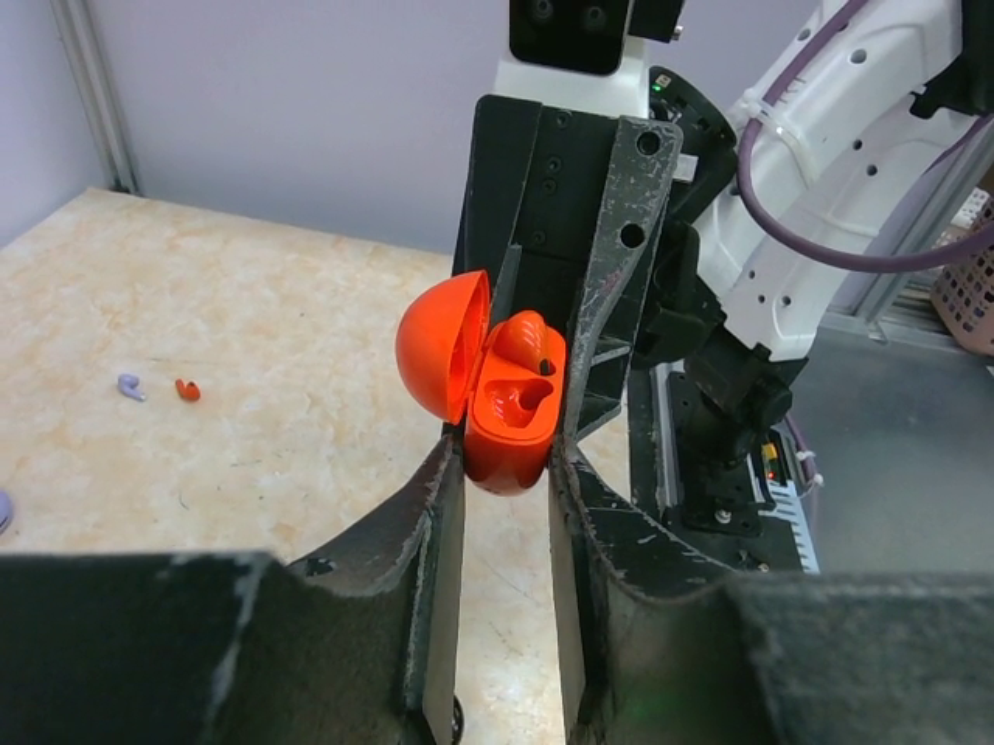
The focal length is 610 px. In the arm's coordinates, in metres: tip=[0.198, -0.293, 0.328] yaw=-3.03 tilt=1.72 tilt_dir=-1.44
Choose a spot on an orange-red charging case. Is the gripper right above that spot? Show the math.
Orange-red charging case: pixel (499, 379)
Where the gripper would land: (508, 451)
Gap right in the picture ≈ -0.005 m
Gap up in the picture ≈ 0.005 m
Picture right, in the arm's axes = (cos(yaw), sin(yaw)) = (cos(-3.03), sin(-3.03)) = (-0.994, -0.111)
Picture up, in the arm's axes = (-sin(yaw), cos(yaw)) = (0.111, -0.994)
Move = gap right × picture right + gap up × picture up = -0.005 × (-0.994, -0.111) + 0.005 × (0.111, -0.994) = (0.006, -0.004) m
Goal = tip + move = (0.198, -0.293) + (0.006, -0.004) = (0.204, -0.297) m
Length of the move = √(0.006² + (-0.004)²) = 0.007 m
Lined up (within 0.02 m)? 0.007 < 0.02, so yes
